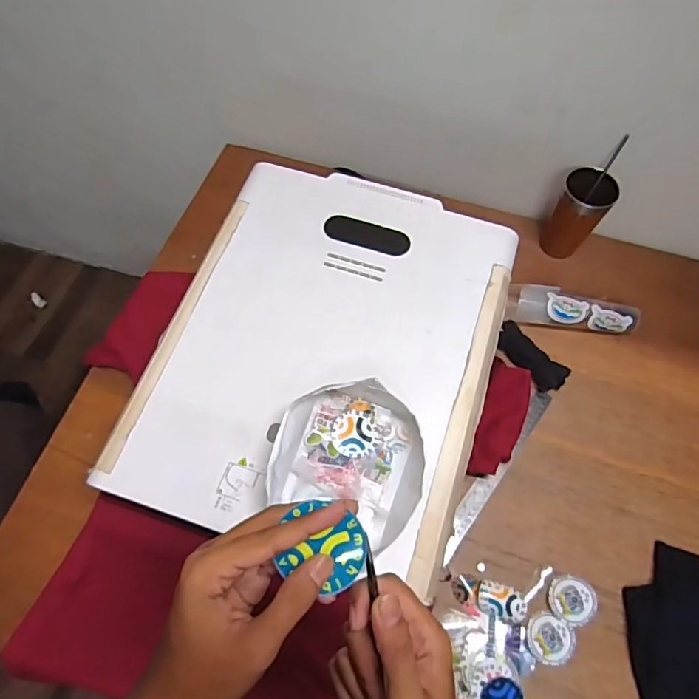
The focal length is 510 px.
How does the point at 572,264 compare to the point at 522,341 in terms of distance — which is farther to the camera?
the point at 572,264

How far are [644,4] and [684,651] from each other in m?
0.905

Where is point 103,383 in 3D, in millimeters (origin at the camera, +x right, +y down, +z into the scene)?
(-377, 53, 784)

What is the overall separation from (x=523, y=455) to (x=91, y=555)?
60.0 cm

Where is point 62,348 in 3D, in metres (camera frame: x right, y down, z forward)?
(-0.945, -0.004, 1.686)

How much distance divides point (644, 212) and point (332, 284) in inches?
27.20

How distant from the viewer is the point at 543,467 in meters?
0.749

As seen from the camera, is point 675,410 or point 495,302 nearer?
point 495,302

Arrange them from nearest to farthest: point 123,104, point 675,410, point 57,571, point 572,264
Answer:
point 57,571 → point 675,410 → point 572,264 → point 123,104

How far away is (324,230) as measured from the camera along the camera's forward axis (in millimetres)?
718

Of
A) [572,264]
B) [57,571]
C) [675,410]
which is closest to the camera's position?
[57,571]

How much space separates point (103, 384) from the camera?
0.784m

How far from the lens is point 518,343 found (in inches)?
32.45

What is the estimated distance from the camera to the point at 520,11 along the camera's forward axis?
803 mm

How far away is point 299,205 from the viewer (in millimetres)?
733

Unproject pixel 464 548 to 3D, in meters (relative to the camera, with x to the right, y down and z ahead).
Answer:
(0.158, 0.275, 0.706)

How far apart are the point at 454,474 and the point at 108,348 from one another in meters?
0.551

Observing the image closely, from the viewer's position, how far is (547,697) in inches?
25.06

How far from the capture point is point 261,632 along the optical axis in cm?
29.5

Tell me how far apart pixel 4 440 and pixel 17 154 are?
1293mm

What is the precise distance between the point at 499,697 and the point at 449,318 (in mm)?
475

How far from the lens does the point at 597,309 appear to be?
0.822 m
